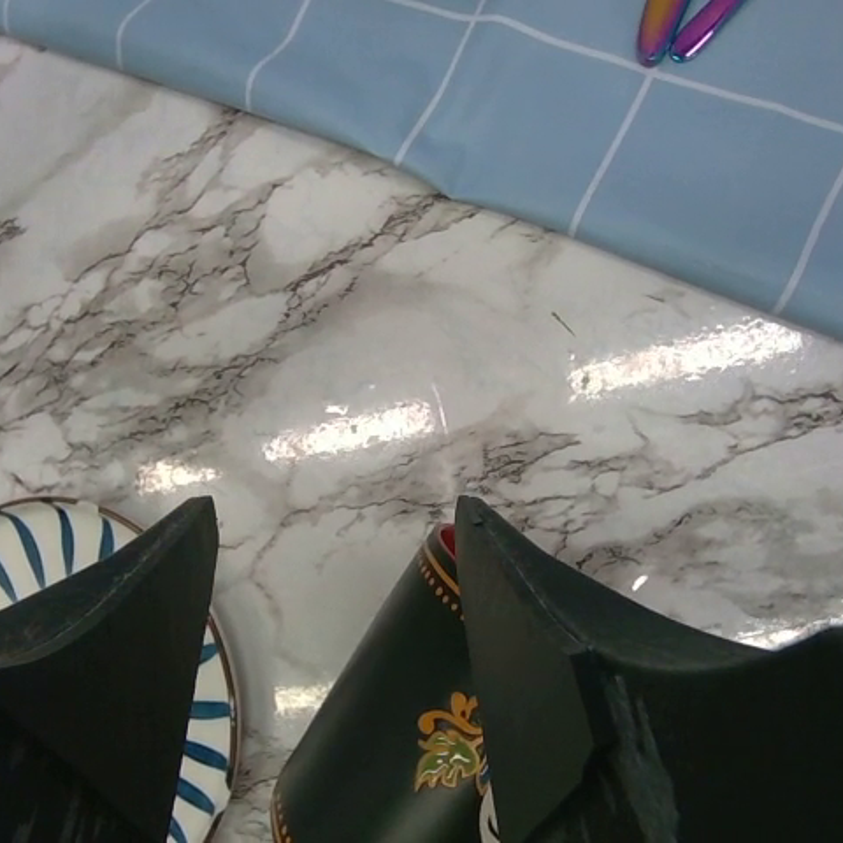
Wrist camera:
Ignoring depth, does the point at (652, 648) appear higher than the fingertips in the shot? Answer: no
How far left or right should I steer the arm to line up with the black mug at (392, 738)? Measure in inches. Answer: 0.6 inches to the right
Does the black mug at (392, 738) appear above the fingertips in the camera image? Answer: no
